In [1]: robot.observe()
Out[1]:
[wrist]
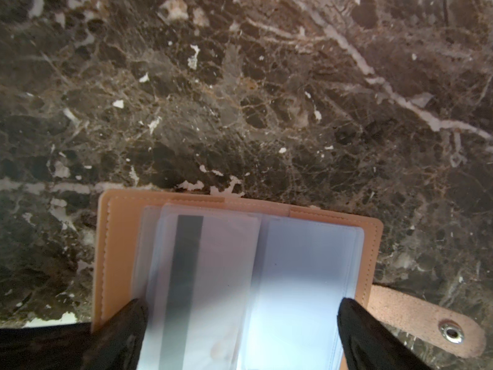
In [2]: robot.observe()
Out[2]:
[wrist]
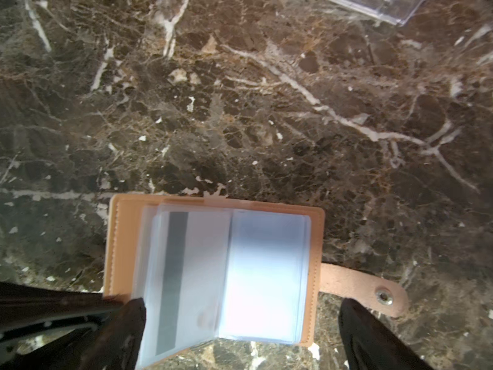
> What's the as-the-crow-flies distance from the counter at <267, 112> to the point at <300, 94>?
1.2 inches
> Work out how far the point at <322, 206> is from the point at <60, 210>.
9.1 inches
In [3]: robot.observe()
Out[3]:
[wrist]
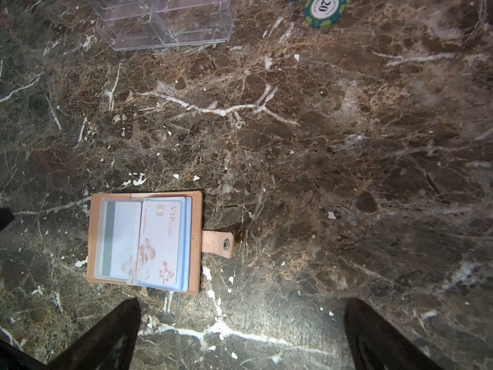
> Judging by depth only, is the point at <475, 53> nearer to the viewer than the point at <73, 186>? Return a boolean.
true
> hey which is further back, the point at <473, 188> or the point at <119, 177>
the point at <119, 177>
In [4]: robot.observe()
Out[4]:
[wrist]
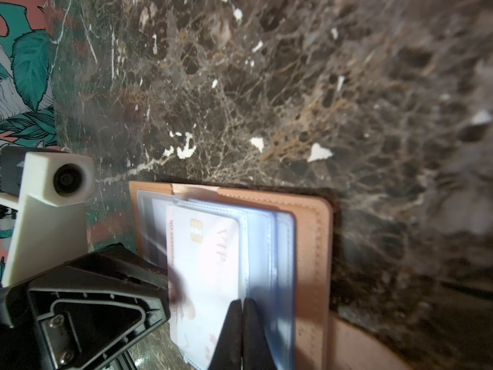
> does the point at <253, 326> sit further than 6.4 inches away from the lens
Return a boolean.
false
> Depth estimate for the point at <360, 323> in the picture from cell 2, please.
3.0 inches
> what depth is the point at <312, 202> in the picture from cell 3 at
7.8 inches
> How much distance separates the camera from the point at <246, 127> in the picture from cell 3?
9.1 inches
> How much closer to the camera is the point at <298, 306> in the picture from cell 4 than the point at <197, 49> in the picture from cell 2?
4.1 inches
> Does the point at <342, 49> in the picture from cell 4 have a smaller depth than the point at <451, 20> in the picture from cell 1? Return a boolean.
true
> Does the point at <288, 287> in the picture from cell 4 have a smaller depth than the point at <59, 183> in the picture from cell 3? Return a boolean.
true
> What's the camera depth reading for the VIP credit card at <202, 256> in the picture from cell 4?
4.3 inches
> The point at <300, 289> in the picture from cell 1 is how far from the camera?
5.0 inches
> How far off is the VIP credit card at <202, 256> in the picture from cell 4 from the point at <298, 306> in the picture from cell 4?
2.1 inches
